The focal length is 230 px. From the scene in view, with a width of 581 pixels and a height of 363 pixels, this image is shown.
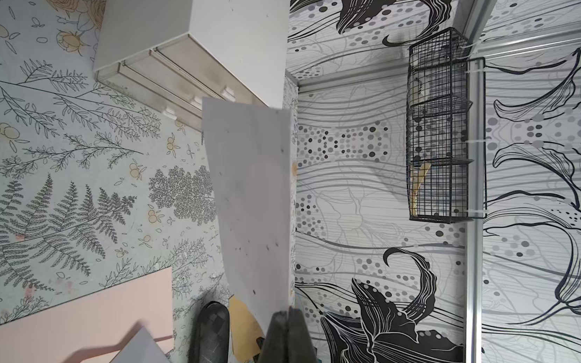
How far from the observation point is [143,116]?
0.965 feet

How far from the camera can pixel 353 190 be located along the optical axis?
28.20 inches

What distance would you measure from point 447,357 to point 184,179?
0.739 m

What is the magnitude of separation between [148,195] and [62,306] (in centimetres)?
13.1

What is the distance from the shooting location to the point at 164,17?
0.199 metres

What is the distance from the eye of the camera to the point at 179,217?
0.343 metres

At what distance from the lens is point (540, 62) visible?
0.546 m

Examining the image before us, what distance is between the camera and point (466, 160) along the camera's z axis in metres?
0.505

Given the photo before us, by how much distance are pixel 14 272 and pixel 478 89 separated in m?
0.821

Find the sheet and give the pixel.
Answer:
(253, 201)

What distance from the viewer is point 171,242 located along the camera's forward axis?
1.081 ft

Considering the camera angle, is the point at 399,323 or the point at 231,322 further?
the point at 399,323

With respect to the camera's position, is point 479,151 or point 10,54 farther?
point 479,151

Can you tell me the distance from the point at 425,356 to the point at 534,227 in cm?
39.2

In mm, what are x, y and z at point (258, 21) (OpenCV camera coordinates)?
(-36, -170, 271)

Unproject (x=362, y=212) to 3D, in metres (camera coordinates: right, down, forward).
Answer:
(0.213, 0.088, 0.703)

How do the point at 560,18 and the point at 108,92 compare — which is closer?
the point at 108,92

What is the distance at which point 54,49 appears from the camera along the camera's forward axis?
0.716 ft
